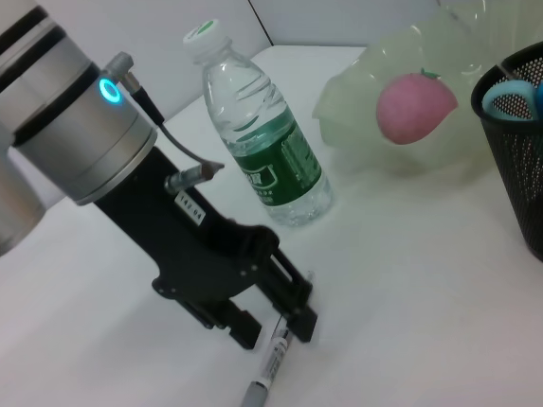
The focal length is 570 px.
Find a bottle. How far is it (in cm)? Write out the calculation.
Position in the image: (251, 115)
Endpoints: (201, 26), (309, 221)
Span in pixels = sqrt((309 - 201)^2 + (221 - 26)^2) = 223 px
Real span: about 18.1 cm
Depth = focal length * real span / span in pixels = 570 * 18.1 / 223 = 46.3 cm
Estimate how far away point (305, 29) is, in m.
0.84
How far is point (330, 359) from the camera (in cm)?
35.9
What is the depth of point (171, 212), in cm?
30.8
